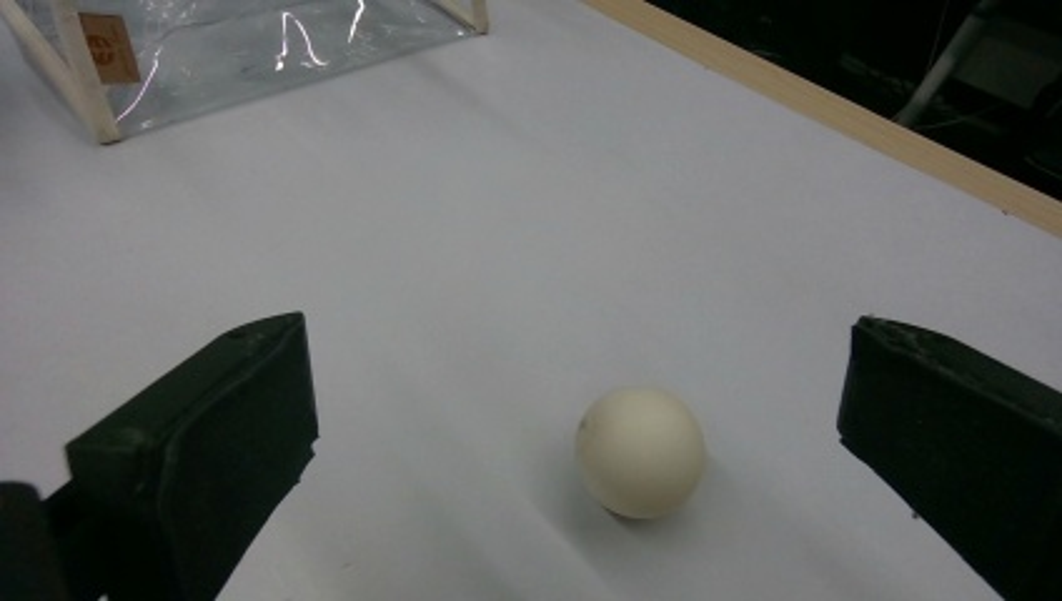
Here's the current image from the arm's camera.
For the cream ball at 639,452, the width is 4 centimetres.
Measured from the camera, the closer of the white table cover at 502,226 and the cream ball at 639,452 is the cream ball.
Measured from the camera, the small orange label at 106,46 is 26 centimetres away.
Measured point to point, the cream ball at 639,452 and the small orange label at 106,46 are 31 centimetres apart.
